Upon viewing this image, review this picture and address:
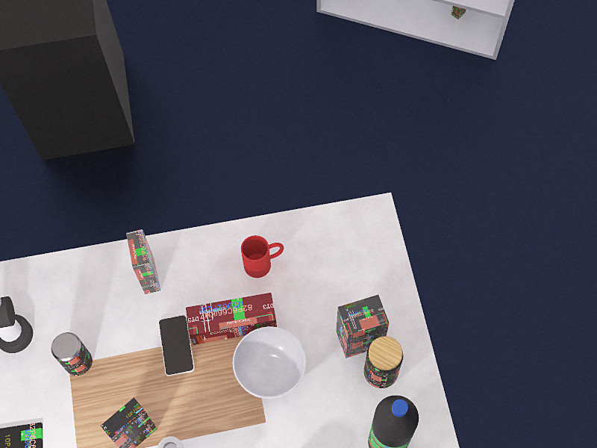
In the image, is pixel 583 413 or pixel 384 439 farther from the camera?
pixel 583 413

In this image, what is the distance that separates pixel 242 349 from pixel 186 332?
0.490 ft

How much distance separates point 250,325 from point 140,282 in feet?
0.910

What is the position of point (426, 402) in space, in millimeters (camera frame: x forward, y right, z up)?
(2004, 290, -403)

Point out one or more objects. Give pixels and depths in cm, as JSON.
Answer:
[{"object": "box", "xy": [129, 425], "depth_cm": 183.5}]

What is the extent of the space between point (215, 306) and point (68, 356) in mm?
342

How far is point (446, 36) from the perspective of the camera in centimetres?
352.2

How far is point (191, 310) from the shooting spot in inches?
79.98

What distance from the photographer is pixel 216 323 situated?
2.016 metres

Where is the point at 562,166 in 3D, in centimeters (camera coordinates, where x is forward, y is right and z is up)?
(327.8, 97.7, 21.4)

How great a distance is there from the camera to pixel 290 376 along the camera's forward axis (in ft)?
6.638

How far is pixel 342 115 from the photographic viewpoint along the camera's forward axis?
3.389m

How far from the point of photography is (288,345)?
203.8cm

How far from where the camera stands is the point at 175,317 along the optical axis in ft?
6.864

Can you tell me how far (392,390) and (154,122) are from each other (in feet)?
5.723

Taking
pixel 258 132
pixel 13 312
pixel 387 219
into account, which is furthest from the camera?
pixel 258 132

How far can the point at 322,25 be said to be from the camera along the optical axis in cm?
357.6
